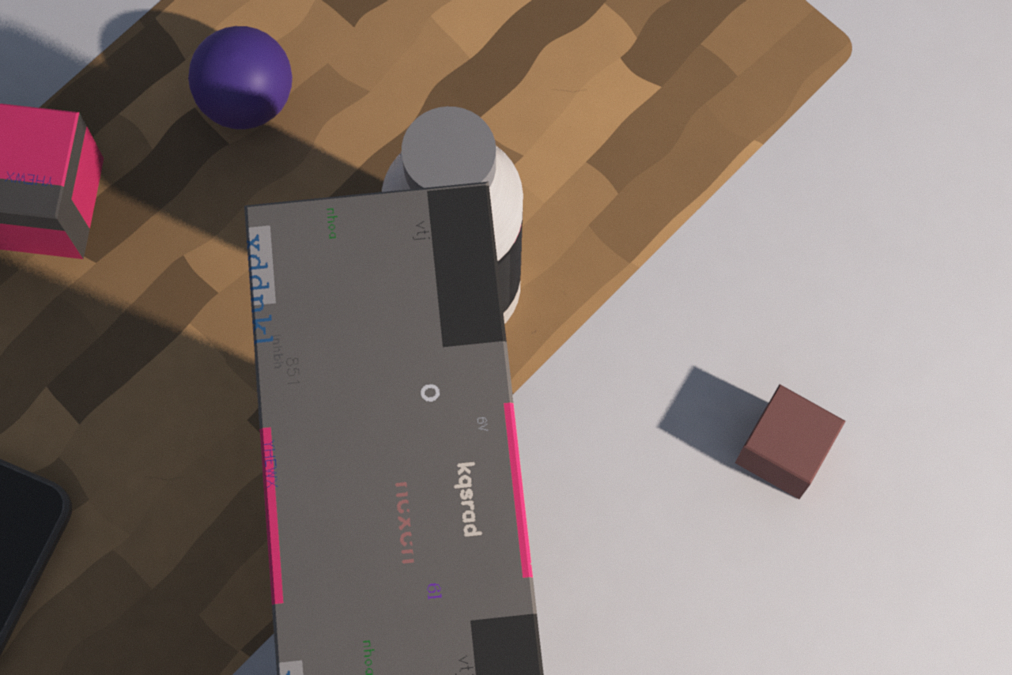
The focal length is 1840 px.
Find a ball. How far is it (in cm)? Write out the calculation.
Location: (239, 77)
Edge pixels: (203, 40), (276, 114)
Size in the image = √((276 - 203)² + (114 - 40)²) = 104 px
True size ≈ 3.9 cm
Depth = focal length × true size / size in the image = 1840 × 3.9 / 104 = 69.0 cm
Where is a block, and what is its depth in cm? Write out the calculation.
Location: (790, 442)
Edge pixels: (767, 481), (812, 402)
Size in the image = √((812 - 767)² + (481 - 402)²) = 91 px
True size ≈ 3.5 cm
Depth = focal length × true size / size in the image = 1840 × 3.5 / 91 = 70.8 cm
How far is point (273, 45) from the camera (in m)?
0.703
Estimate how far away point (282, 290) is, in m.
0.410
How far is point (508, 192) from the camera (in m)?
0.609
